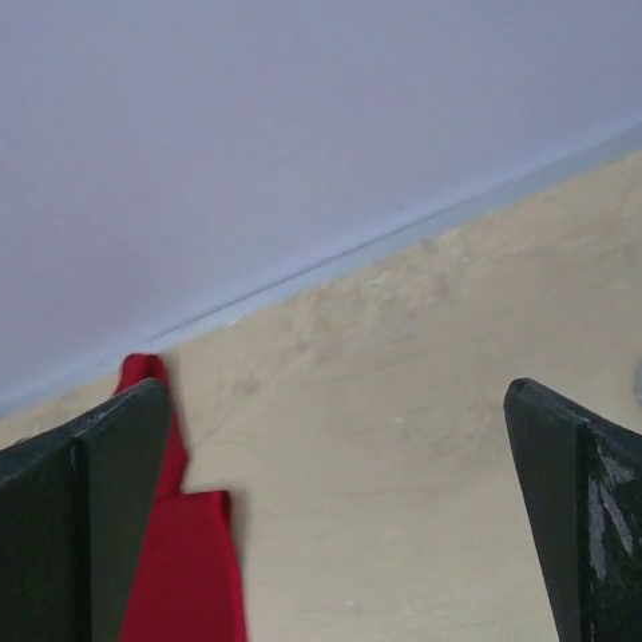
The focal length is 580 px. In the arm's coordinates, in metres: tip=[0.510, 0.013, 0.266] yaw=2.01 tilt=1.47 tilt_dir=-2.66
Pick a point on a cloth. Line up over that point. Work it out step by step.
Cloth: at (183, 605)
Going straight down, the gripper lands at: (503, 562)
Gap right in the image ≈ -0.222 m
Gap up in the image ≈ -0.013 m
Image right, in the arm's axes = (cos(yaw), sin(yaw)) = (cos(2.01), sin(2.01)) = (-0.425, 0.905)
Image up, in the arm's axes = (-sin(yaw), cos(yaw)) = (-0.905, -0.425)
Move = gap right × image right + gap up × image up = -0.222 × (-0.425, 0.905) + (-0.013) × (-0.905, -0.425) = (0.106, -0.195) m
Target = tip + move = (0.510, 0.013) + (0.106, -0.195) = (0.616, -0.182) m
Distance to move = √(0.106² + (-0.195)²) = 0.222 m
Lined up before moving (within 0.02 m)? 0.222 ≥ 0.02, so no
